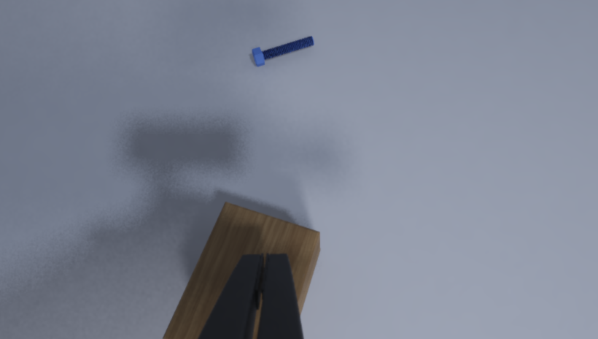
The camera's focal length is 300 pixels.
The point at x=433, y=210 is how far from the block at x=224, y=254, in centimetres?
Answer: 12.8 cm
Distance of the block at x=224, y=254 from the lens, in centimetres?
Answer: 13.8 cm
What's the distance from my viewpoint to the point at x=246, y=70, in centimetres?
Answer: 24.9 cm
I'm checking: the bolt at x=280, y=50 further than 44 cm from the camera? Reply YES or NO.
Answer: NO
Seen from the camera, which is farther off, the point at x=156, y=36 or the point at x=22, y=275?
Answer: the point at x=156, y=36
